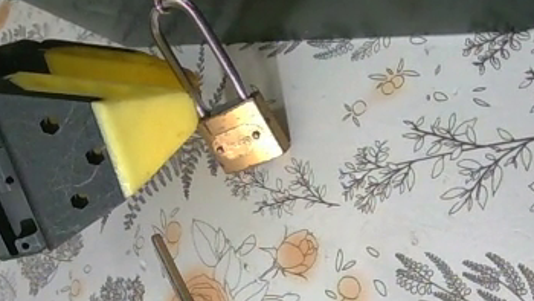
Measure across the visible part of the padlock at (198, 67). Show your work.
Real size ≈ 7.4 cm
Edges: (154, 0), (262, 162)
Apparent size = √((262 − 154)² + (162 − 0)²) = 195 px
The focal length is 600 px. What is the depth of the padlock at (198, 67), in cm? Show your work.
Depth = focal length × real size ÷ apparent size = 600 × 7.4 ÷ 195 = 22.8 cm
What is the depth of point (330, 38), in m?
0.232
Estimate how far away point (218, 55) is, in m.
0.223
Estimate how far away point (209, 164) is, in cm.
26.7
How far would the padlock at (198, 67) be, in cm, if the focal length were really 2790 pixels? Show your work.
Depth = focal length × real size ÷ apparent size = 2790 × 7.4 ÷ 195 = 105.9 cm
